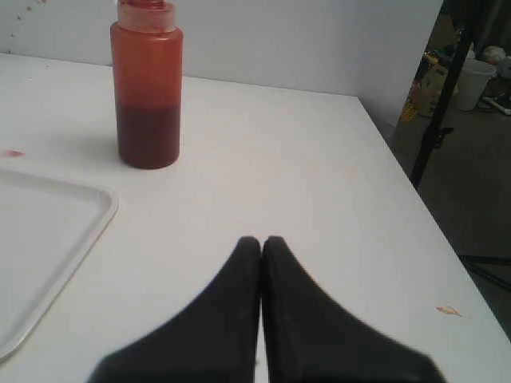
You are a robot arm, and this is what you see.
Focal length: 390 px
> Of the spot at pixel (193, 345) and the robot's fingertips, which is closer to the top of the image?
the robot's fingertips
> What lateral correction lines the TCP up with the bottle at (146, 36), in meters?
0.096 to the left
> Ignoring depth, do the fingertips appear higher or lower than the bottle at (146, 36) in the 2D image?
lower
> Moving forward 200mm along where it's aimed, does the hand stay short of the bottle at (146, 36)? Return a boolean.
true
